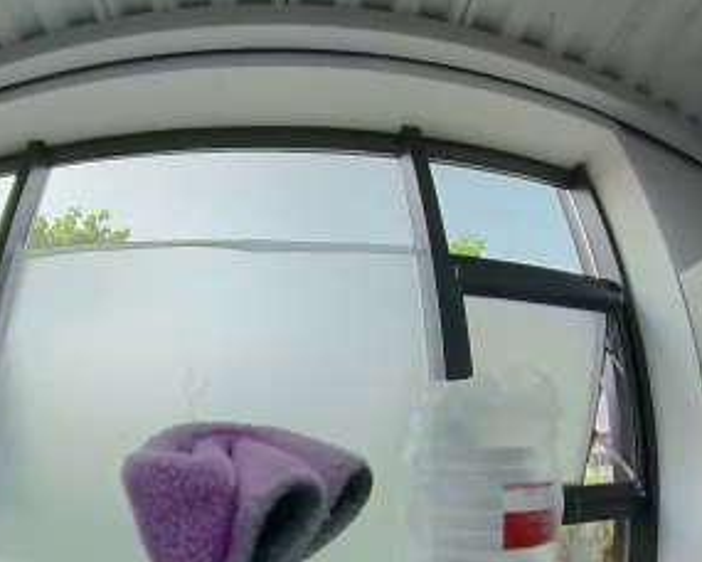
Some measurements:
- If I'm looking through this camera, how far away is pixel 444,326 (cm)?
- About 129.3 cm.
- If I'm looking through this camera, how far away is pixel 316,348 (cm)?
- About 123.9 cm.
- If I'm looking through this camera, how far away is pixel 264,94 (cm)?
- About 148.2 cm.
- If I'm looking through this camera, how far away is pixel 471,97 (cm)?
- About 157.4 cm.
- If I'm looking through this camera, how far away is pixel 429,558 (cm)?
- About 50.2 cm.
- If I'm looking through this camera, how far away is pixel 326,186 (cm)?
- About 158.1 cm.
